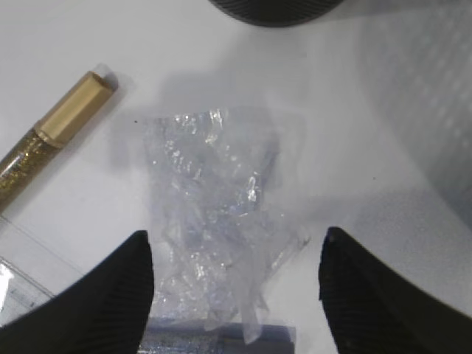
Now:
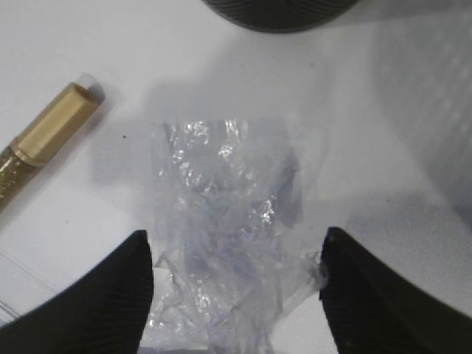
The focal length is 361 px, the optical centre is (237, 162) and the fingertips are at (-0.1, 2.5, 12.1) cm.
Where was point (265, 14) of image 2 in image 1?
[262, 8]
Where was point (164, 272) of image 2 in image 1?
[164, 246]
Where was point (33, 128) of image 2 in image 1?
[55, 112]
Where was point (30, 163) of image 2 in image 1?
[52, 144]
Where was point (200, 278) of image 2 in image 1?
[197, 250]
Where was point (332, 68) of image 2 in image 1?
[319, 60]
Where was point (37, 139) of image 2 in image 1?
[58, 121]
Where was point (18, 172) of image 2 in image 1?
[40, 153]
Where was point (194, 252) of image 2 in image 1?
[189, 227]
